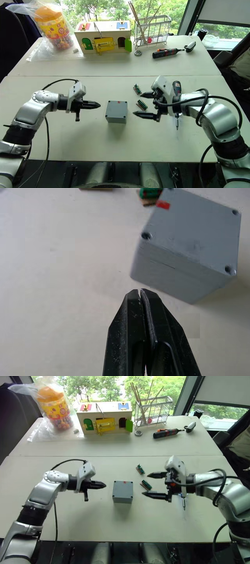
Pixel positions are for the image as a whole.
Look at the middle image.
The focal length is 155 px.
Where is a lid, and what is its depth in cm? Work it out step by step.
Position in the image: (195, 231)
Opposite edges: (154, 211), (238, 245)
Size in the image = √((238 - 154)² + (245 - 211)²) = 91 px
Physical size ≈ 7.1 cm
Distance from the camera = focal length · physical size / size in the image = 155 · 7.1 / 91 = 12.1 cm
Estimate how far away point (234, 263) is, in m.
0.109
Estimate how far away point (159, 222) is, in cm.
11.9
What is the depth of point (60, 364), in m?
0.114
